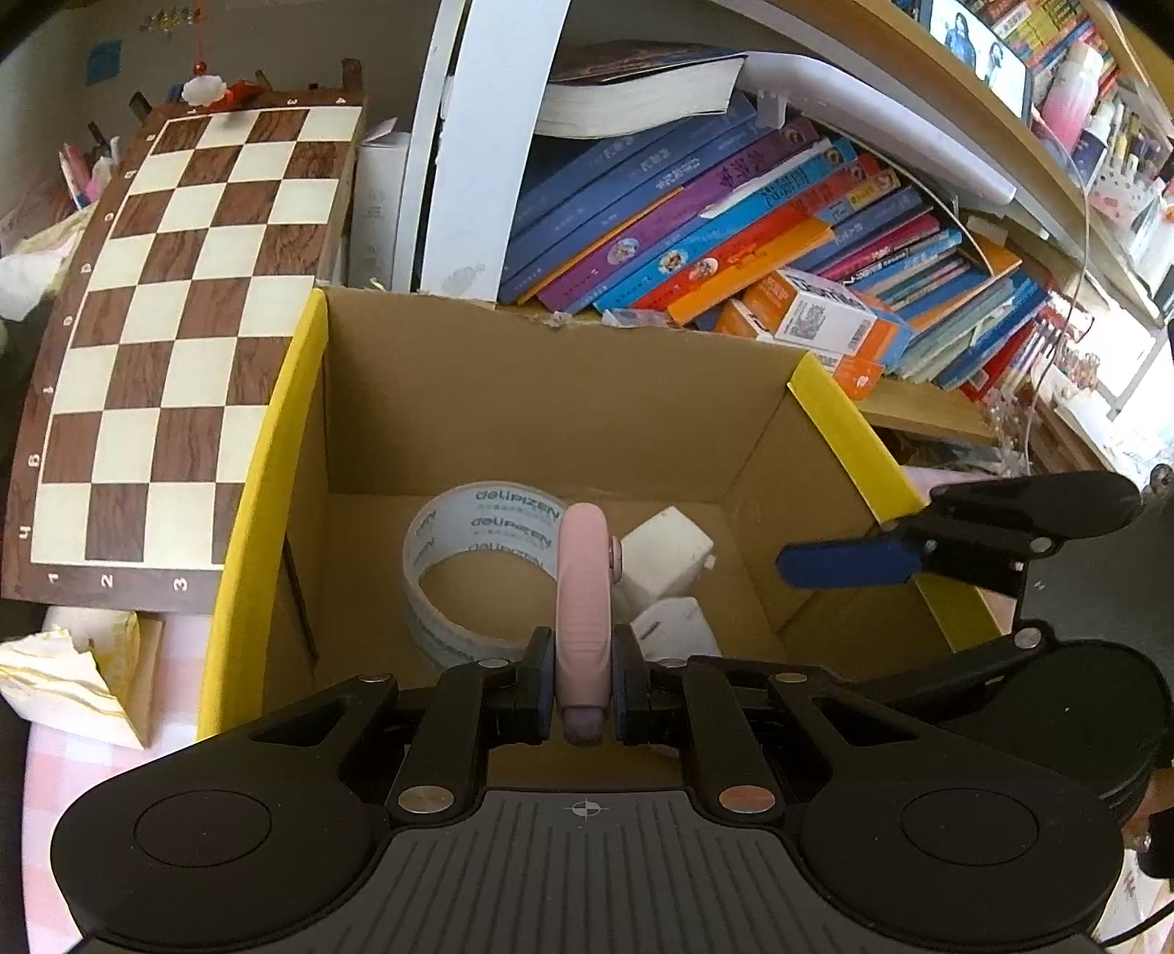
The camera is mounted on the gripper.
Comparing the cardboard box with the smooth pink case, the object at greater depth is the cardboard box.
